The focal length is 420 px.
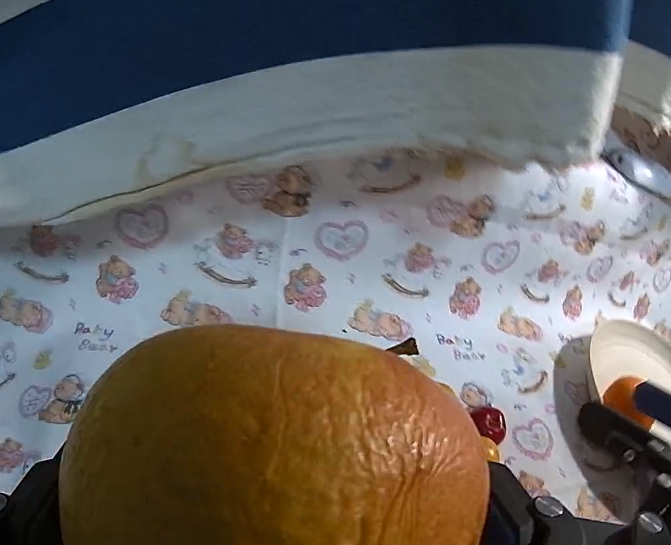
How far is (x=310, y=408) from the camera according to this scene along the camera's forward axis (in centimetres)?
6.3

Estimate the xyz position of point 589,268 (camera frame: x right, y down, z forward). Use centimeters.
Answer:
(24.3, -0.8, 34.1)

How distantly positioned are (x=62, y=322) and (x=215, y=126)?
18.8cm

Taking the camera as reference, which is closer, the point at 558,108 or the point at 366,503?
the point at 366,503

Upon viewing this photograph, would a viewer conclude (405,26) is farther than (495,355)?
No

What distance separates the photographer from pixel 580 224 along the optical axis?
0.30 meters

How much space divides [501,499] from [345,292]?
0.23m

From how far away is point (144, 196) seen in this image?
0.17 meters

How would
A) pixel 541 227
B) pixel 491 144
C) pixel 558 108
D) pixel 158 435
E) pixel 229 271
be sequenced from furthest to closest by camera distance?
pixel 541 227 > pixel 229 271 > pixel 491 144 > pixel 558 108 > pixel 158 435

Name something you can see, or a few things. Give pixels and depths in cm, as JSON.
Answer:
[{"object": "large wrinkled orange fruit", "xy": [269, 507], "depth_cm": 5.4}]

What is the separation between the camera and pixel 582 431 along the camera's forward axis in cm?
25.1

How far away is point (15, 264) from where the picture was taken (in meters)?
0.22

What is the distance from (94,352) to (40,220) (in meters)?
0.11

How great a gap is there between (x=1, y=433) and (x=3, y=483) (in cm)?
3.9

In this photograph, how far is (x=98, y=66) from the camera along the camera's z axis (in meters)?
0.14

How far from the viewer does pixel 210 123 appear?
160mm

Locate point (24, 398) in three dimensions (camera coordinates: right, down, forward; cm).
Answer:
(-19.4, 7.8, 19.8)

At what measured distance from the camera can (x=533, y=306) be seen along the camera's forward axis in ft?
1.12
